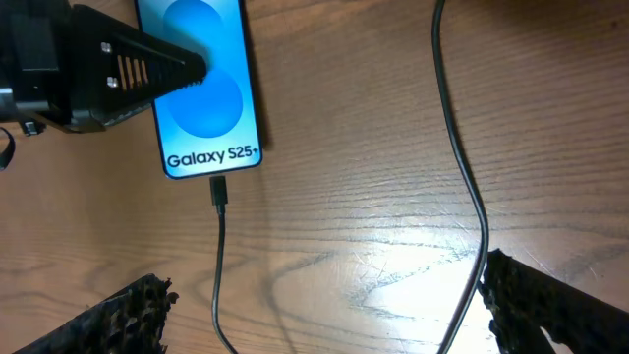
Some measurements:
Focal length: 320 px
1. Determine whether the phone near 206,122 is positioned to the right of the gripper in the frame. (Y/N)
N
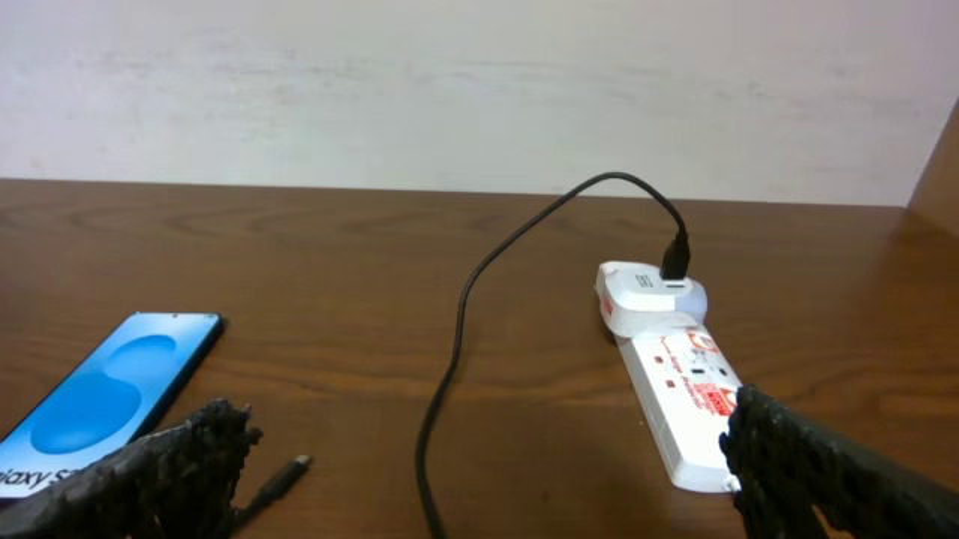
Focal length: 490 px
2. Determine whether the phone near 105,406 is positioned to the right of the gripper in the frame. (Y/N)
N
